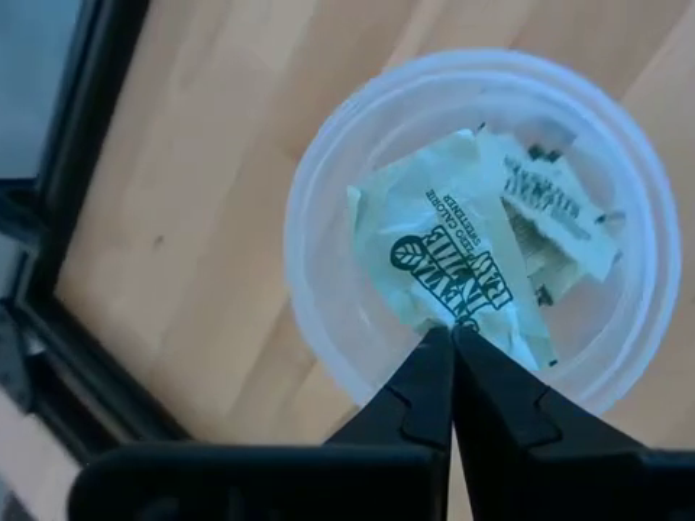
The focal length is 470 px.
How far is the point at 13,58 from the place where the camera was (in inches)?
58.25

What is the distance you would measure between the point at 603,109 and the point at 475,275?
0.180 ft

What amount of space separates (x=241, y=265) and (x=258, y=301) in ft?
0.075

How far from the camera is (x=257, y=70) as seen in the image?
0.824ft

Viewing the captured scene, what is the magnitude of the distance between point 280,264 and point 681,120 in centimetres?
19.5

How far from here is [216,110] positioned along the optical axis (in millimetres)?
267

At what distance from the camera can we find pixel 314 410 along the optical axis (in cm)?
26.0

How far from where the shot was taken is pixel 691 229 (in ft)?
0.549

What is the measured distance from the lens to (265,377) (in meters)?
0.273

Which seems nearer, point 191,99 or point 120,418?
point 191,99

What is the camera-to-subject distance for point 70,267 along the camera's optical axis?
1.127 feet

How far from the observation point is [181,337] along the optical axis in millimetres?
300

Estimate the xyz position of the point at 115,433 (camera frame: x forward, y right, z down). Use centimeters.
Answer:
(32.3, -15.3, 11.5)

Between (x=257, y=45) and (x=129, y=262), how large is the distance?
0.525ft

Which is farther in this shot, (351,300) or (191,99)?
(191,99)

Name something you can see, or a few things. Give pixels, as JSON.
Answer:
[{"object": "clear plastic cup", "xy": [482, 230]}]

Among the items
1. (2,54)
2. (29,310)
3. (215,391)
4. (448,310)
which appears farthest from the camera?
(2,54)

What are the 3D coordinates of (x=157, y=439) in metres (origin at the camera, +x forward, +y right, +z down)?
(0.304, -0.118, 0.112)
